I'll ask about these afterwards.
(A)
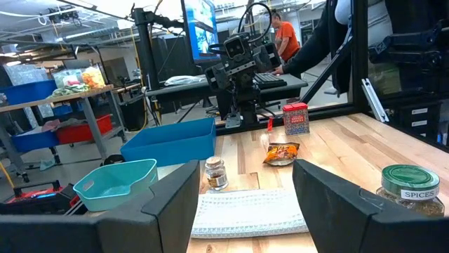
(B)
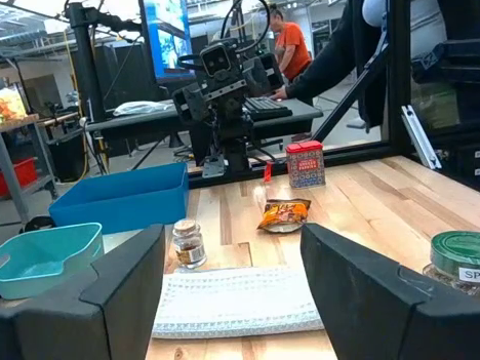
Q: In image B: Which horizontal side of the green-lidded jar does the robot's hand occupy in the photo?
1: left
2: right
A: 1
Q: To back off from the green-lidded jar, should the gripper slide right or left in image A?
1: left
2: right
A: 1
